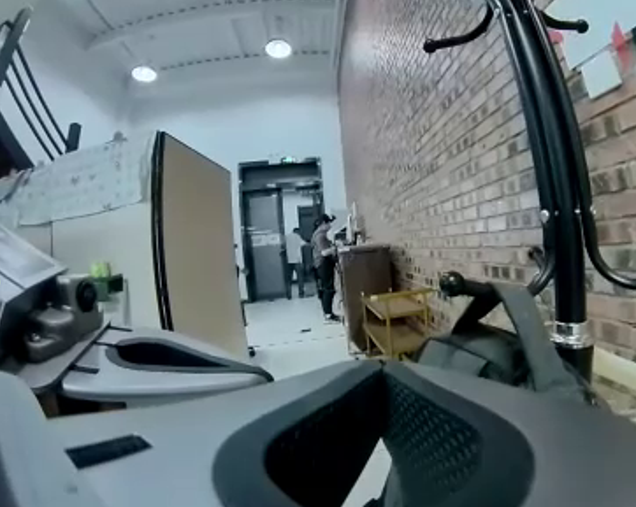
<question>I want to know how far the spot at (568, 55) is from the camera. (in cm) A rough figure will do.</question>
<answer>34 centimetres</answer>
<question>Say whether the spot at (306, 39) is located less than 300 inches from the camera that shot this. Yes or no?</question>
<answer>yes</answer>
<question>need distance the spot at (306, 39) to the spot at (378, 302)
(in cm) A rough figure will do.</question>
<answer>578 centimetres</answer>
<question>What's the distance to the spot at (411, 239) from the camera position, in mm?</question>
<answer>1679 millimetres</answer>
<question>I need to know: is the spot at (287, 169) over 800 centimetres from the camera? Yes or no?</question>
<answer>no</answer>
